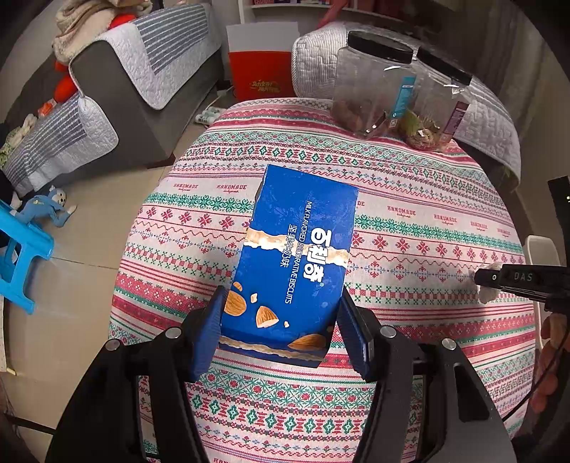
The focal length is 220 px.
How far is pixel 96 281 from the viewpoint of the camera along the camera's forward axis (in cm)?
47.9

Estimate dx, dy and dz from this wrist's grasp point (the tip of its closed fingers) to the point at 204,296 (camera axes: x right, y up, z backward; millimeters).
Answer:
(-75, -26, -72)

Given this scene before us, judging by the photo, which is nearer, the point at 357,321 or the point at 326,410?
the point at 357,321

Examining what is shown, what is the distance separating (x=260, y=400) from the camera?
0.510ft

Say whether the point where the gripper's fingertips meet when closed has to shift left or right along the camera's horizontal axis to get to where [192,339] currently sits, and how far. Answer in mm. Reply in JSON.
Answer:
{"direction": "left", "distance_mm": 32}

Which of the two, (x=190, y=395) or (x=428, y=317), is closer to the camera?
(x=190, y=395)

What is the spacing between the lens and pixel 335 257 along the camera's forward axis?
10.6cm

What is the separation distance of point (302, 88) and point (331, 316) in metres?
0.426

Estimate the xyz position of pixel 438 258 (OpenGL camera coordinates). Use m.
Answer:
(0.184, -0.026, -0.207)

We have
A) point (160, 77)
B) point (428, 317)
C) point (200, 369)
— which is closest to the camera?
point (200, 369)

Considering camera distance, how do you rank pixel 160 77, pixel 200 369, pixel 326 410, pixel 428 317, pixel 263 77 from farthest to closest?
1. pixel 263 77
2. pixel 160 77
3. pixel 428 317
4. pixel 326 410
5. pixel 200 369

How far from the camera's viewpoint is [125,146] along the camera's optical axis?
1.789 ft

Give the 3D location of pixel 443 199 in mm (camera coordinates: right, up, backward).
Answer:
(231, 51, -246)

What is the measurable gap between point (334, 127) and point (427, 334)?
1.015ft

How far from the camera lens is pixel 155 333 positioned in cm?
18.2

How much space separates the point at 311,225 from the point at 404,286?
0.513ft

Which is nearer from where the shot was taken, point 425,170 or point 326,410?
point 326,410

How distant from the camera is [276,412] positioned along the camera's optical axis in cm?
14.9

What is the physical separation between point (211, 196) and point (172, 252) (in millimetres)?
82

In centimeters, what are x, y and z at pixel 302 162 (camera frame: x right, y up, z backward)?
(2.9, 9.6, -27.6)

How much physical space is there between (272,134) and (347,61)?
0.157 meters

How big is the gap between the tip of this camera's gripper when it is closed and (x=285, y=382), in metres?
0.101

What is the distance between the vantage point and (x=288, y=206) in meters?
0.111

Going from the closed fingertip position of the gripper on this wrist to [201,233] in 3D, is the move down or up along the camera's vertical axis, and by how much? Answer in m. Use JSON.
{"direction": "up", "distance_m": 0.038}

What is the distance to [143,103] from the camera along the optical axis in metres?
0.433

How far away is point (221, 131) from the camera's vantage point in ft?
1.041

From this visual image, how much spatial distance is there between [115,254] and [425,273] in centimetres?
72.9
